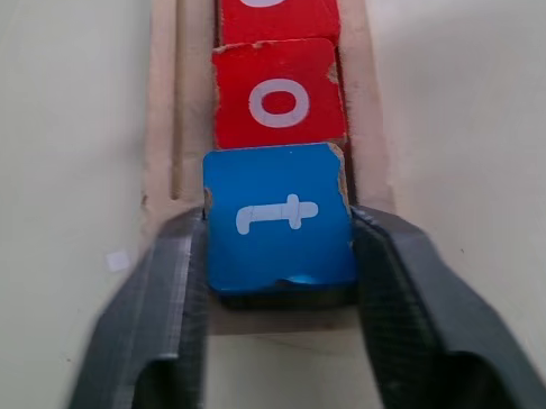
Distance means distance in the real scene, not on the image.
Distance, the spot at pixel (17, 27) to the spot at pixel (127, 1)? 1.5in
Report the depth value at the spot at pixel (61, 172). 4.7in
Estimate the camera's range to the spot at pixel (17, 27). 5.4in
From the camera, how far is the spot at pixel (216, 84)? 4.3in
Give the depth of the spot at pixel (410, 39) relative to the camera. 5.0in
How far does the spot at pixel (216, 84) sit from the spot at pixel (410, 39)? 2.3in
